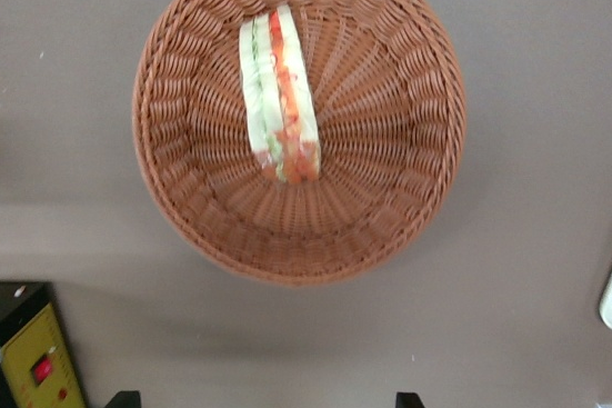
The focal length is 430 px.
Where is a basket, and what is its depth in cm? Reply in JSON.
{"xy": [179, 188], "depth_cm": 42.5}
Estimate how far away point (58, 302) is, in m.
0.534
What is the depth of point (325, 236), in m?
0.463
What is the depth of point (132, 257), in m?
0.502
